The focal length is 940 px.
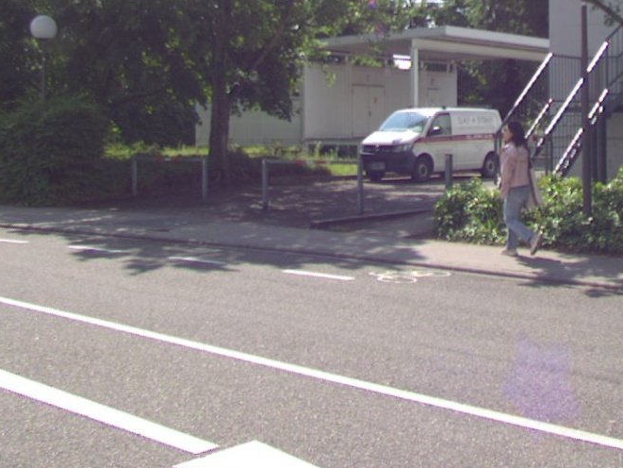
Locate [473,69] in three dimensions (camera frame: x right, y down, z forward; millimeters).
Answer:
(9297, -9063, 52580)

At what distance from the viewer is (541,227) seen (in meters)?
10.7

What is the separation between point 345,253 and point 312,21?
12469mm

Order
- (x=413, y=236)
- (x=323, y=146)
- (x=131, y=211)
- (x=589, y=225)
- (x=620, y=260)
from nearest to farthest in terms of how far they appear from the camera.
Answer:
1. (x=620, y=260)
2. (x=589, y=225)
3. (x=413, y=236)
4. (x=131, y=211)
5. (x=323, y=146)

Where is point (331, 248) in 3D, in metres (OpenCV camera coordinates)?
(0.28, 0.17, 12.51)

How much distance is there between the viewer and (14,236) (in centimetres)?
1531

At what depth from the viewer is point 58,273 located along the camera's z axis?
10.8m

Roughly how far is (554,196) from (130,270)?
4.94 metres

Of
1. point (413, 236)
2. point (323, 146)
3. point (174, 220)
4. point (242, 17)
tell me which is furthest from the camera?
point (323, 146)

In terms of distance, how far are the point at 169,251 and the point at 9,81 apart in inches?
537

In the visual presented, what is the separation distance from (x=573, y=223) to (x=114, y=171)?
13924 millimetres

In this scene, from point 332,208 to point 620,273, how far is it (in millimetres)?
8804

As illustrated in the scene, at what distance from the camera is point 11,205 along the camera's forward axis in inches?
803

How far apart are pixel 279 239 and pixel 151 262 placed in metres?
2.34

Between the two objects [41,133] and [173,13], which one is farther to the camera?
[173,13]

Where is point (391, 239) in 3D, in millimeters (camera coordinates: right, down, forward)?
(1149, 60, 13381)

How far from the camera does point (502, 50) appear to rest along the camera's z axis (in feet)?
126

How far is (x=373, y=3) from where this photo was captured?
22.1m

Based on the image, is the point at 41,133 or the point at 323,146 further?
the point at 323,146

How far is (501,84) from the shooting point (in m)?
52.9

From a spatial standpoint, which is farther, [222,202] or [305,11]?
[305,11]

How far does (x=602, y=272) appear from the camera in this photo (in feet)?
32.5

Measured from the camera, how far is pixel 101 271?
35.5 feet
